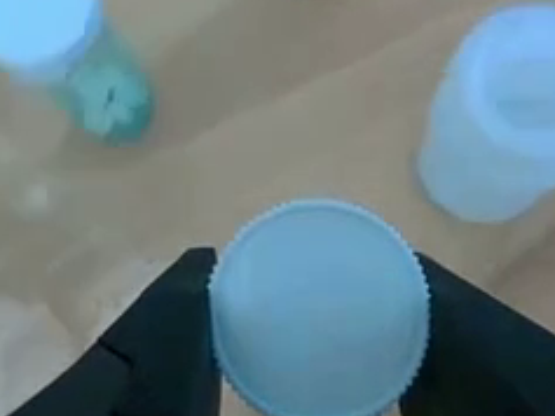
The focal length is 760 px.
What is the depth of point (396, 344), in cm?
8.7
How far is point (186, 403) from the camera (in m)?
0.07
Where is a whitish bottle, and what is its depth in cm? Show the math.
Location: (319, 316)
Edges: (227, 243), (408, 384)
Apparent span = √((408 − 227)² + (384 − 243)²) = 229 px
Actual span ≈ 2.6 cm
Distance from the camera = focal length × actual span ÷ apparent span = 760 × 2.6 ÷ 229 = 8.6 cm
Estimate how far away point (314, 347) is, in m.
0.09
